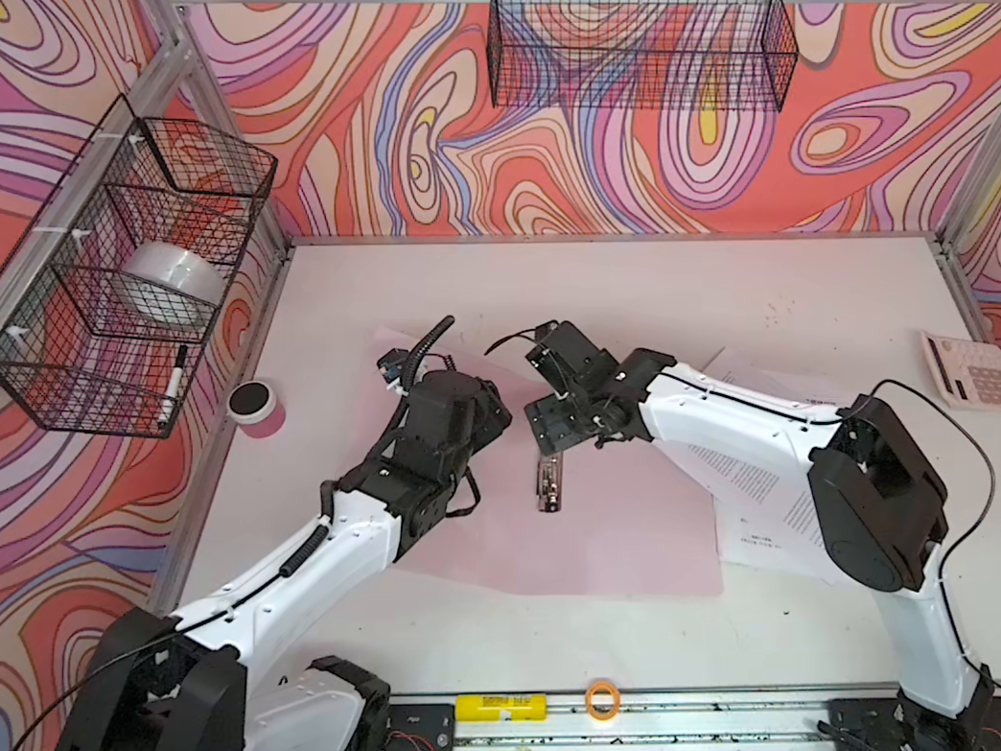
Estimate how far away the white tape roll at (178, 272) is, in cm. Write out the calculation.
Edges: (127, 255), (228, 288)
True span ≈ 11.6 cm
Span in pixels = √((228 - 127)² + (288 - 255)²) = 106 px
Focal length ≈ 700 px
Depth = focal length × true span / span in pixels = 700 × 11.6 / 106 = 76.6 cm
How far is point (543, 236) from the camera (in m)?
1.279
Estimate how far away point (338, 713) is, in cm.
61.2
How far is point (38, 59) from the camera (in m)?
0.727
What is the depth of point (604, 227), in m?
1.266
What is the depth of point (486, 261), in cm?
126.1
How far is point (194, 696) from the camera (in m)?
0.404
